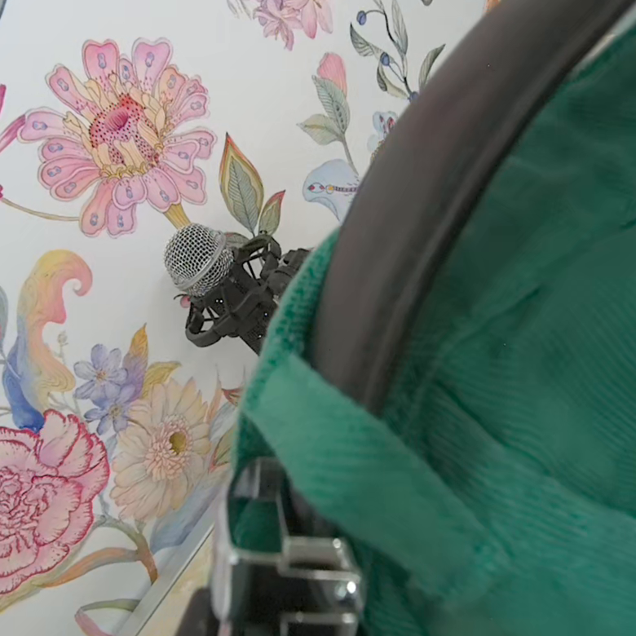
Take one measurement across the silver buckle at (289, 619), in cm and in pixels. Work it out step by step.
Real size: about 1.9 cm
Edge pixels: (216, 616), (359, 622)
Size in pixels = sqrt((359 - 216)^2 + (622 - 616)^2) = 143 px
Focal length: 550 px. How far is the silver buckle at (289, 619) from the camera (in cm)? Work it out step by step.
Distance from the camera = focal length * real size / size in pixels = 550 * 1.9 / 143 = 7.3 cm
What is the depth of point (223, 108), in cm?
47.7
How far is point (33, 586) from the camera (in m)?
0.491
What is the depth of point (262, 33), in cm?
48.1
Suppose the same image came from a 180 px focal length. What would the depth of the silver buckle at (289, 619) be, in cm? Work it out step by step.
Distance from the camera = focal length * real size / size in pixels = 180 * 1.9 / 143 = 2.4 cm
